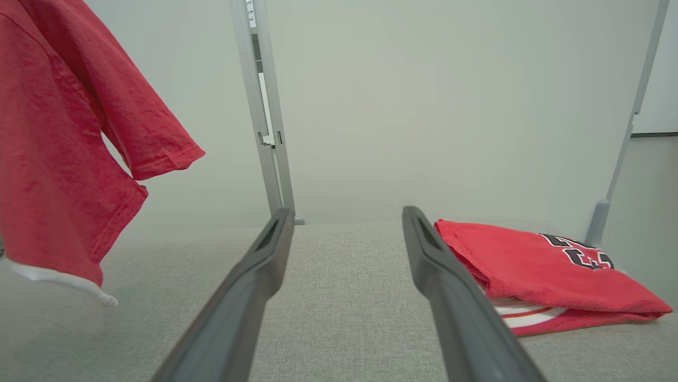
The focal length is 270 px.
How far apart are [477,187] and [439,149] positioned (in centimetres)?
16.6

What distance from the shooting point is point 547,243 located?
1.163ft

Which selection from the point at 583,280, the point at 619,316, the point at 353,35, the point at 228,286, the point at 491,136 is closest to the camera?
the point at 228,286

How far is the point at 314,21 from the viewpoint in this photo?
2.157 feet

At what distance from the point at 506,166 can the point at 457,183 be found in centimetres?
14.2

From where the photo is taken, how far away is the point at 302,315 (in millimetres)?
299

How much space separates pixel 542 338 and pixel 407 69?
2.047ft

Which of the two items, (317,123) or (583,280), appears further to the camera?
(317,123)

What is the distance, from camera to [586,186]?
77.6cm

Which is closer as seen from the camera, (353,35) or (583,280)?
(583,280)

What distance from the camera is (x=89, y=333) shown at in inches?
11.52

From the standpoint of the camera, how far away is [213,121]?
2.476 feet

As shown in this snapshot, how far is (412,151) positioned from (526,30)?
39.2cm

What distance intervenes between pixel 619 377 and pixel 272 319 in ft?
1.061

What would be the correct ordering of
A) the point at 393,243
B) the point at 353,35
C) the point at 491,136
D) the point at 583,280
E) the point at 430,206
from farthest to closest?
the point at 430,206
the point at 491,136
the point at 353,35
the point at 393,243
the point at 583,280

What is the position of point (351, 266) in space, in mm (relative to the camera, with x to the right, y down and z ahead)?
(17, 104, 374)

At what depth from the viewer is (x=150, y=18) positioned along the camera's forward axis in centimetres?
66.2

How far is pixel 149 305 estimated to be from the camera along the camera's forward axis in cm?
32.8

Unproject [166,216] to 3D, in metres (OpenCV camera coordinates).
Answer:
(-0.560, 0.085, 0.872)

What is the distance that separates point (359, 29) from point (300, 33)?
145 millimetres

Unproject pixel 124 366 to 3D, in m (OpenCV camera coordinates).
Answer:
(-0.211, 0.172, 0.254)

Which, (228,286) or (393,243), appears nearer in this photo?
(228,286)

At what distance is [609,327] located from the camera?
0.261m
